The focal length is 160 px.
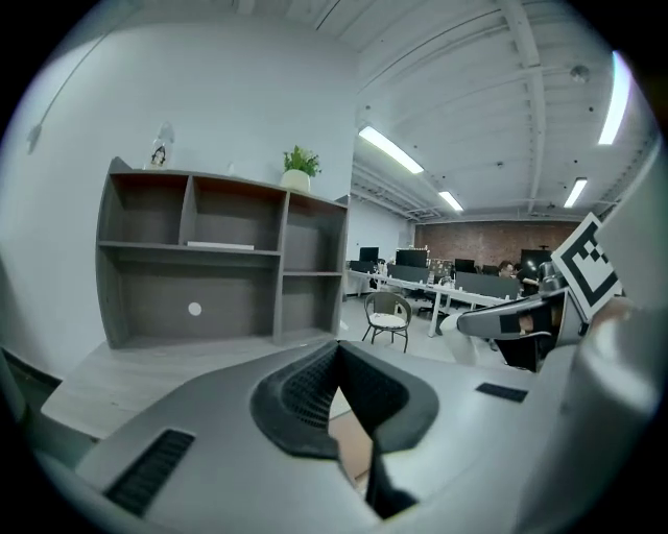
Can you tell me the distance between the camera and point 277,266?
52.5 cm

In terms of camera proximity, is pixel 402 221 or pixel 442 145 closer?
pixel 442 145

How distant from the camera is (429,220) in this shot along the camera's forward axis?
15.025 ft

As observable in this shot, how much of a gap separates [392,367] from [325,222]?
0.682 metres

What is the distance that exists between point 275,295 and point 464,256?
515.8 cm

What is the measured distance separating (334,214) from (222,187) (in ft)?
1.479

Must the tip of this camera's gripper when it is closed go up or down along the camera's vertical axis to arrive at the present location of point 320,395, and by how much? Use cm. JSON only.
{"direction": "down", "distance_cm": 2.7}

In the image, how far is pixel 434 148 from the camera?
1844mm

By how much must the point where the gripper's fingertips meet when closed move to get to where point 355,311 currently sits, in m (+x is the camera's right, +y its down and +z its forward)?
(0.428, 0.841, 2.905)

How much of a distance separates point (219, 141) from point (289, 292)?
2.201 feet

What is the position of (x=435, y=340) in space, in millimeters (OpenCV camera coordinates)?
(1466, 1070, 1903)

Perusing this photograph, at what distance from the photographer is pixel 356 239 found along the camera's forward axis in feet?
13.201

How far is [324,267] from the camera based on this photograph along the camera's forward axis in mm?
722

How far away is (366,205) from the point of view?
4.092 meters

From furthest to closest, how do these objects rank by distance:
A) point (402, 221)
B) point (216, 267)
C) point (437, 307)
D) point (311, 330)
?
1. point (402, 221)
2. point (437, 307)
3. point (311, 330)
4. point (216, 267)

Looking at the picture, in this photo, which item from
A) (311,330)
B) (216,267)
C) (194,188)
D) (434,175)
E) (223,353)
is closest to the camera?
(194,188)

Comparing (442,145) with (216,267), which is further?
(442,145)

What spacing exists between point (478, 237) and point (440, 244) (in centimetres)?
114.3

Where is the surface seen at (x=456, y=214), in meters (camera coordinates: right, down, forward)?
(3.680, -1.545, 3.884)

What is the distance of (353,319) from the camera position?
2567mm

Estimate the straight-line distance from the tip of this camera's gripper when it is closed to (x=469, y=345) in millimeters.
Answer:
172

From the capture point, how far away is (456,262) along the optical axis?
3735 mm

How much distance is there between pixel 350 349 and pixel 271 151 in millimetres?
732

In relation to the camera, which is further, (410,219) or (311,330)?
(410,219)

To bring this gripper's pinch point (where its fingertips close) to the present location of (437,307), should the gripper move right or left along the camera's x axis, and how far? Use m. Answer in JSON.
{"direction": "right", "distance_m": 1.483}

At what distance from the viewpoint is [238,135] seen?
456 mm

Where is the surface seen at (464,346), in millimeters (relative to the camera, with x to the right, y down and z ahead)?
(164, 101, 150)
